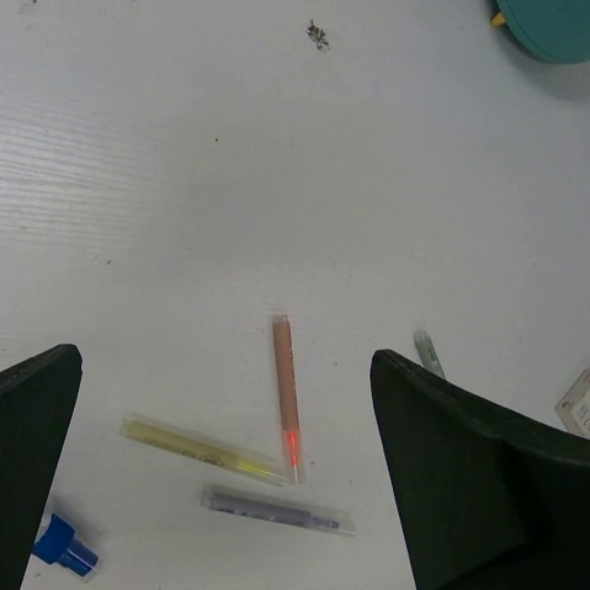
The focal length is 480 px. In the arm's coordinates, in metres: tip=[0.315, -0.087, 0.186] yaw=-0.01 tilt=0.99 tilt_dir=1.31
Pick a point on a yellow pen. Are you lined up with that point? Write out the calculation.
Yellow pen: at (159, 435)
Going straight down, the gripper lands at: (138, 343)
Offset right in the image ≈ 0.014 m
Offset up in the image ≈ -0.059 m
Image right, in the arm's axes = (cos(yaw), sin(yaw)) = (cos(-0.01), sin(-0.01)) = (1.000, -0.010)
Image up, in the arm's axes = (-sin(yaw), cos(yaw)) = (0.010, 1.000)
Move = offset right × image right + offset up × image up = 0.014 × (1.000, -0.010) + (-0.059) × (0.010, 1.000) = (0.013, -0.059) m
Goal = tip + move = (0.315, -0.087) + (0.013, -0.059) = (0.328, -0.146) m
Distance to move = √(0.013² + (-0.059)²) = 0.060 m
Lined up (within 0.02 m)? 0.060 ≥ 0.02, so no
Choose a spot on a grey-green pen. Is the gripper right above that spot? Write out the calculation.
Grey-green pen: at (432, 356)
Going straight down, the gripper lands at: (138, 343)
Offset right in the image ≈ 0.227 m
Offset up in the image ≈ -0.012 m
Image right, in the arm's axes = (cos(yaw), sin(yaw)) = (cos(-0.01), sin(-0.01)) = (1.000, -0.010)
Image up, in the arm's axes = (-sin(yaw), cos(yaw)) = (0.010, 1.000)
Move = offset right × image right + offset up × image up = 0.227 × (1.000, -0.010) + (-0.012) × (0.010, 1.000) = (0.227, -0.014) m
Goal = tip + move = (0.315, -0.087) + (0.227, -0.014) = (0.542, -0.101) m
Distance to move = √(0.227² + (-0.014)²) = 0.227 m
Lined up (within 0.02 m)? 0.227 ≥ 0.02, so no
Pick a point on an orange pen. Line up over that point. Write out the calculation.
Orange pen: at (282, 330)
Going straight down, the gripper lands at: (138, 343)
Offset right in the image ≈ 0.100 m
Offset up in the image ≈ 0.008 m
Image right, in the arm's axes = (cos(yaw), sin(yaw)) = (cos(-0.01), sin(-0.01)) = (1.000, -0.010)
Image up, in the arm's axes = (-sin(yaw), cos(yaw)) = (0.010, 1.000)
Move = offset right × image right + offset up × image up = 0.100 × (1.000, -0.010) + 0.008 × (0.010, 1.000) = (0.100, 0.007) m
Goal = tip + move = (0.315, -0.087) + (0.100, 0.007) = (0.415, -0.080) m
Distance to move = √(0.100² + 0.007²) = 0.100 m
Lined up already (within 0.02 m)? 0.100 ≥ 0.02, so no
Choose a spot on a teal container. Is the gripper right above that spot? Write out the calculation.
Teal container: at (563, 30)
Going straight down, the gripper lands at: (138, 343)
Offset right in the image ≈ 0.313 m
Offset up in the image ≈ 0.244 m
Image right, in the arm's axes = (cos(yaw), sin(yaw)) = (cos(-0.01), sin(-0.01)) = (1.000, -0.010)
Image up, in the arm's axes = (-sin(yaw), cos(yaw)) = (0.010, 1.000)
Move = offset right × image right + offset up × image up = 0.313 × (1.000, -0.010) + 0.244 × (0.010, 1.000) = (0.315, 0.241) m
Goal = tip + move = (0.315, -0.087) + (0.315, 0.241) = (0.630, 0.154) m
Distance to move = √(0.315² + 0.241²) = 0.397 m
Lined up (within 0.02 m)? 0.397 ≥ 0.02, so no
